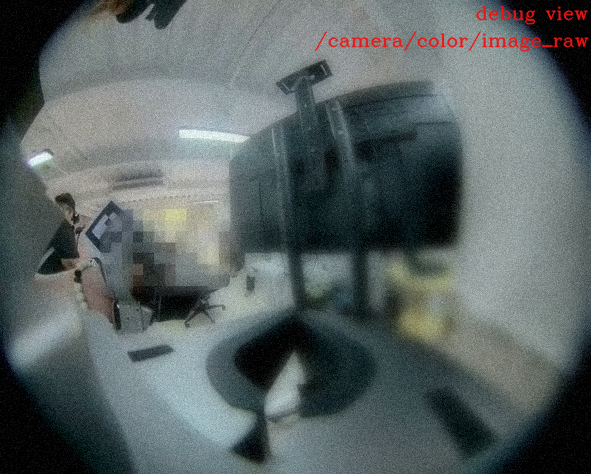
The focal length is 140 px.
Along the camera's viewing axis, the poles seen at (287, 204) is 44.9 cm out.
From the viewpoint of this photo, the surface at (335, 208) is 46.8 cm away.
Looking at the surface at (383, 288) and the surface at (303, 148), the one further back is the surface at (383, 288).
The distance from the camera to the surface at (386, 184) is 40.7 cm.
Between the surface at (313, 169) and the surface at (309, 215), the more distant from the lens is the surface at (309, 215).
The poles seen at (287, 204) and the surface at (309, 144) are 22.8 cm apart.
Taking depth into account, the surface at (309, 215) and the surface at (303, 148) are 24.3 cm apart.
